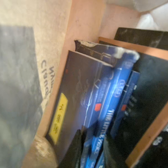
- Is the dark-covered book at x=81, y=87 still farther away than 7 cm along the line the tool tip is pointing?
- No
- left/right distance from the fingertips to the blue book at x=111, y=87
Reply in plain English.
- Compared with the fingertips, the blue book at x=111, y=87 sits off to the side by 18 mm right.
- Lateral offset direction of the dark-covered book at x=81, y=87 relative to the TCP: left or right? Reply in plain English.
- To center on the dark-covered book at x=81, y=87, the arm must translate left.
